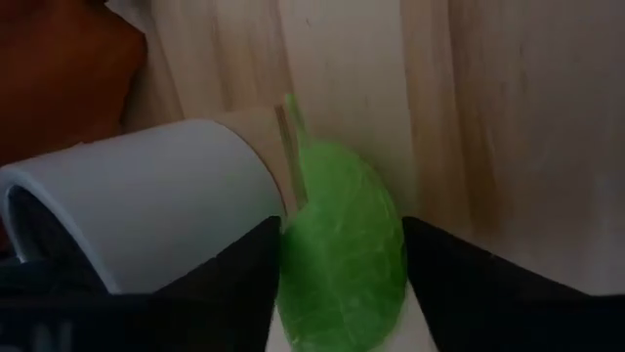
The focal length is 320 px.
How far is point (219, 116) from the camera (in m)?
0.147
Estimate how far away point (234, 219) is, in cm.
12.1
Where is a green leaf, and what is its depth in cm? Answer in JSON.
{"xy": [341, 225], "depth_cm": 9.2}
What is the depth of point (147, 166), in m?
0.111
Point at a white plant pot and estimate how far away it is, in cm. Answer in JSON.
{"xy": [137, 204], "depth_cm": 10.0}
